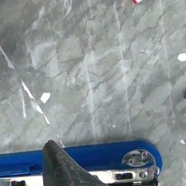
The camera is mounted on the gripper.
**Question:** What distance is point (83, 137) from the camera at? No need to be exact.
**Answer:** 29 cm

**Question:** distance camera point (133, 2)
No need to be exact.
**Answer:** 28 cm

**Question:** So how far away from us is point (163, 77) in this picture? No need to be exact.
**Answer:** 30 cm

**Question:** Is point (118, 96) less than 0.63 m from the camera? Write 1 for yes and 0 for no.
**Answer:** 1

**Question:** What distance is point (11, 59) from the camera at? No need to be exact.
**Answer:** 27 cm

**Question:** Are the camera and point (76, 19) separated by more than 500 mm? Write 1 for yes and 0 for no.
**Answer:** 0

